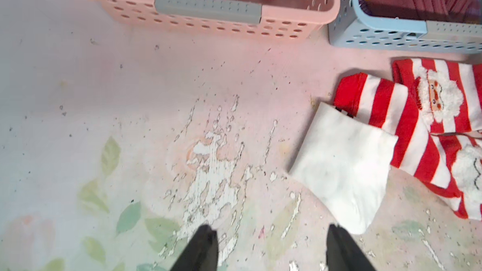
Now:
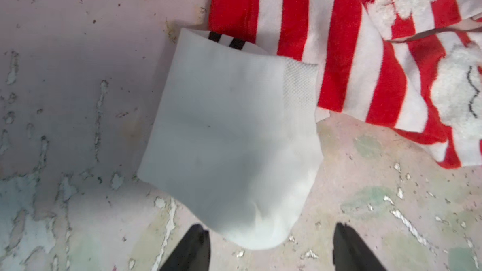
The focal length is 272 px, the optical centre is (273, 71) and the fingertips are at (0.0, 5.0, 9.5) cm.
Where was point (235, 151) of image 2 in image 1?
[346, 174]
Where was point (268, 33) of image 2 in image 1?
[364, 113]
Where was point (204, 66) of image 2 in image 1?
[335, 124]
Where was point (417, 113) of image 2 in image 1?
[444, 177]
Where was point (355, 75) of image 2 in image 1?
[410, 147]
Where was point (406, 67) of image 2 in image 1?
[439, 150]
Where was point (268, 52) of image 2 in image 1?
[363, 124]
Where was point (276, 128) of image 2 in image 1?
[370, 165]
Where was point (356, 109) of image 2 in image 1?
[409, 167]
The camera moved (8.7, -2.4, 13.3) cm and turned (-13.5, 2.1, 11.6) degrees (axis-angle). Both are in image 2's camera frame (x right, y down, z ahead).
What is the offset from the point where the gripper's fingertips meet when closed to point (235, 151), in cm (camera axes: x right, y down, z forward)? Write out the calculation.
Same point in image 1: (346, 174)
Lens distortion: small
With the camera's turn undone = (346, 174) rotated by (13.5, -2.1, -11.6) degrees = (344, 91)
Shift in x = 344 − 235 = 109 px
Pixels from centre = 344 − 273 = 71 px
Depth = (focal length × move right − pixels from centre × move ahead) ÷ shift = (272 × 8.7 − 71 × 13.3) ÷ 109 = (2366.4 − 944.3) ÷ 109 = 1422.1 ÷ 109 = 13.0 cm
Right of the camera ≈ -1.8 cm
Down from the camera ≈ 3.6 cm
From the fingertips = (right, down, depth) − fingertips = (-1.8, 3.6, 13.0) − (0.0, 5.0, 9.5) = (-1.8, -1.4, 3.5) cm
Would the fingertips close on that exact spot? no
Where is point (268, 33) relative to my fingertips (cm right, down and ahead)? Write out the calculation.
Same point in image 1: (364, 113)
Lens distortion: small
With the camera's turn undone = (364, 113) rotated by (13.5, -2.1, -11.6) degrees = (353, 31)
Shift in x = 353 − 268 = 85 px
Pixels from centre = 353 − 273 = 80 px
Depth = (focal length × move right − pixels from centre × move ahead) ÷ shift = (272 × 8.7 − 80 × 13.3) ÷ 85 = (2366.4 − 1064) ÷ 85 = 1302.4 ÷ 85 = 15.3 cm
Right of the camera ≈ -0.2 cm
Down from the camera ≈ -2.0 cm
From the fingertips = (right, down, depth) − fingertips = (-0.2, -2.0, 15.3) − (0.0, 5.0, 9.5) = (-0.2, -7.0, 5.8) cm
Would the fingertips close on that exact spot? no
